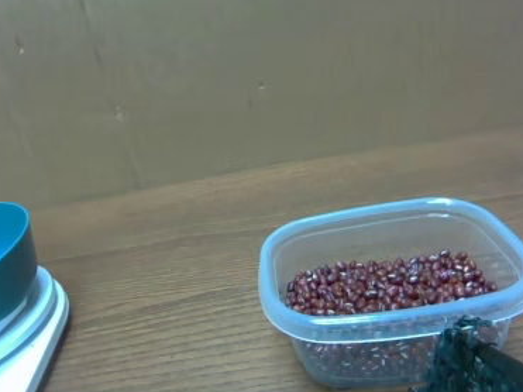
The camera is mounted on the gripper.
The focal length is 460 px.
Centering the tool tip on the scale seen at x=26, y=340 calls for a sideways translation of 6 inches to the left.
The approach depth from the fingertips to the scale is about 8 inches.
